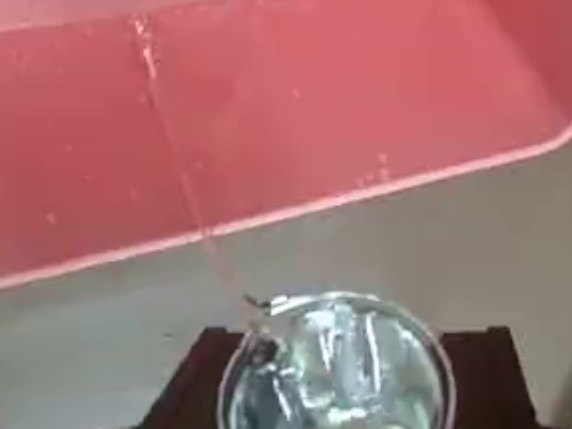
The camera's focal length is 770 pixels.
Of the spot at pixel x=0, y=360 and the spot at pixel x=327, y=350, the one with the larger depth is the spot at pixel x=0, y=360.
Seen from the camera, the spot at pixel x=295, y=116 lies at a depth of 25.8 cm.
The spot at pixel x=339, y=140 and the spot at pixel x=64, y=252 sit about 8.9 cm from each other.
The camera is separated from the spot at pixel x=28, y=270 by 23.2 cm.
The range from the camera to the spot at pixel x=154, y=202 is 24.3 cm.
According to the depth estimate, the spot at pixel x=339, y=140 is 25.2 cm from the camera.
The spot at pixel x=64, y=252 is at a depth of 23.5 cm.
